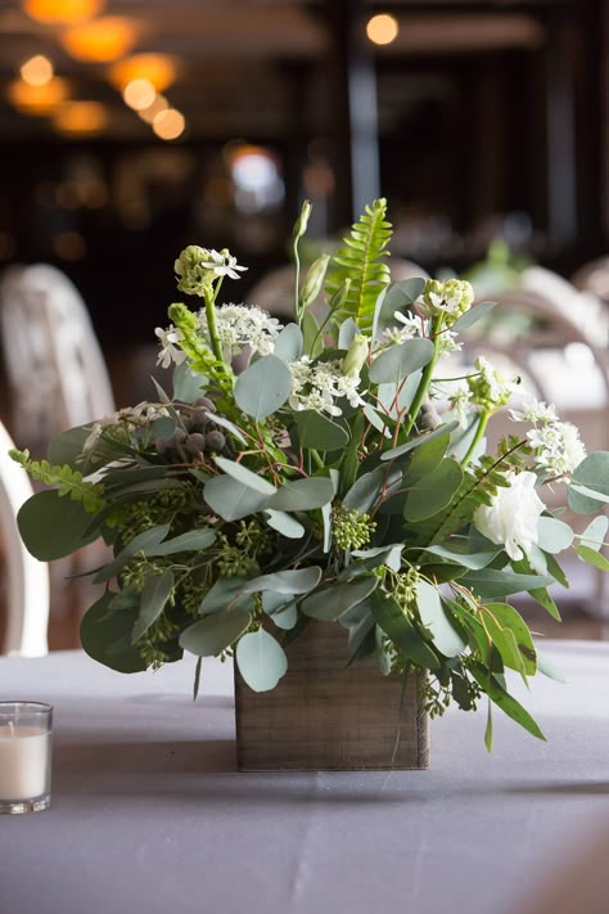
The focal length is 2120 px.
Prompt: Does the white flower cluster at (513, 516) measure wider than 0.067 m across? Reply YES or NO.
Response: NO

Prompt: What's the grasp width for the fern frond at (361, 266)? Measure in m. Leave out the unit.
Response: 0.04

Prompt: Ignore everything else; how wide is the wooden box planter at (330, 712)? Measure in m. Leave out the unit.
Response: 0.13

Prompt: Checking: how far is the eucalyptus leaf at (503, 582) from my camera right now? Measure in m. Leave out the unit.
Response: 1.41

